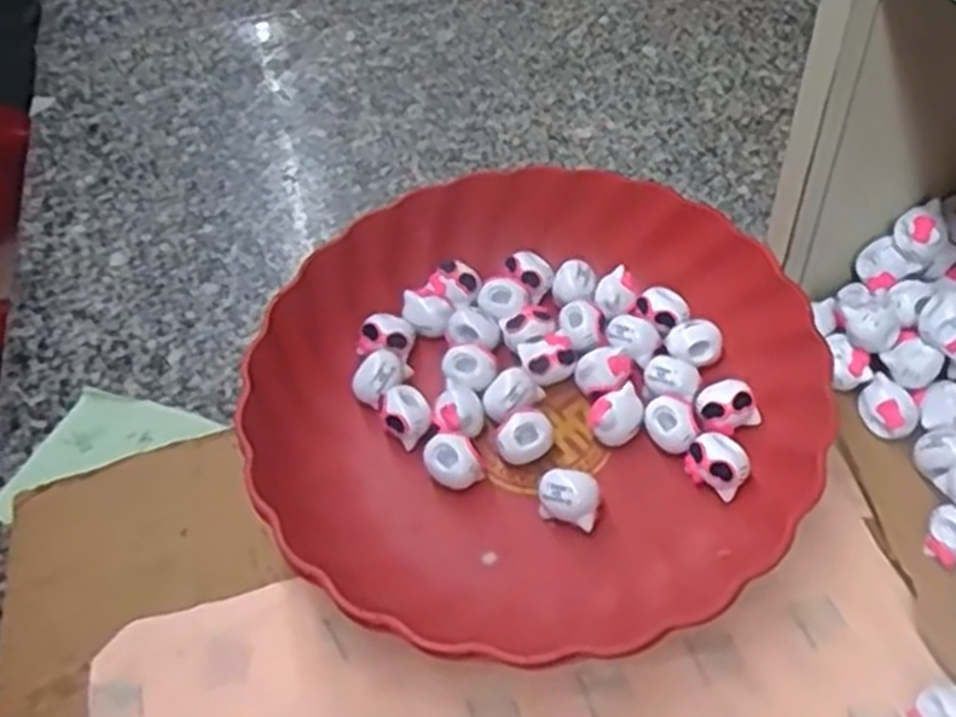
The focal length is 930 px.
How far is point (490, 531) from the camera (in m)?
0.39
